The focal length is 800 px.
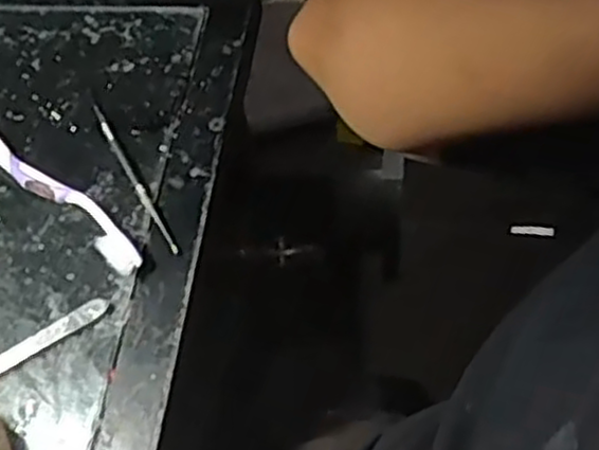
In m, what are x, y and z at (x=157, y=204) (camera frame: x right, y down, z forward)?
(-0.089, -0.013, 0.500)

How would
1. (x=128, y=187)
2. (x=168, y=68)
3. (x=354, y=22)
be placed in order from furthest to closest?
1. (x=168, y=68)
2. (x=128, y=187)
3. (x=354, y=22)

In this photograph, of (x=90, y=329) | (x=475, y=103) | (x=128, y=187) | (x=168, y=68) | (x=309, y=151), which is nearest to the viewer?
(x=475, y=103)

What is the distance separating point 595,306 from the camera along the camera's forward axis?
1.031ft

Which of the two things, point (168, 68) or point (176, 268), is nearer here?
point (176, 268)

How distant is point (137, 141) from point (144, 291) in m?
0.119

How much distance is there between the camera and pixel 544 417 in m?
0.309

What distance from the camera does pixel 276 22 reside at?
81.4 cm

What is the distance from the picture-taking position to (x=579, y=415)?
290 mm

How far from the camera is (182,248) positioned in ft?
1.595

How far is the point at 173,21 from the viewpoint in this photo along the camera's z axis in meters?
0.597

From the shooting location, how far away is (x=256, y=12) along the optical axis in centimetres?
59.2

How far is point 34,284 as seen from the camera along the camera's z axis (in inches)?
18.87

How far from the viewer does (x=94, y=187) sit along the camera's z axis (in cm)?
51.4

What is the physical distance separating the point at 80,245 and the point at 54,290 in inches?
1.29

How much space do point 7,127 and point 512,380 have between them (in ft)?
1.263

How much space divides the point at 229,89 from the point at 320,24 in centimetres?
18.6

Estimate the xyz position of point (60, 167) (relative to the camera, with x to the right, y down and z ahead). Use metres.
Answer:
(-0.158, -0.038, 0.526)

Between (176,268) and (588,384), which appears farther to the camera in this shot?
(176,268)

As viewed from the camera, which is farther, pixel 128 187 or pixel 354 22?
pixel 128 187

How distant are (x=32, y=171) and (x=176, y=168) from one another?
92 millimetres

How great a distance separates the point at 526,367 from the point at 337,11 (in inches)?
6.92

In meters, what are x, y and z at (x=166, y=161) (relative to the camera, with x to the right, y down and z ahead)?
(-0.088, -0.042, 0.527)
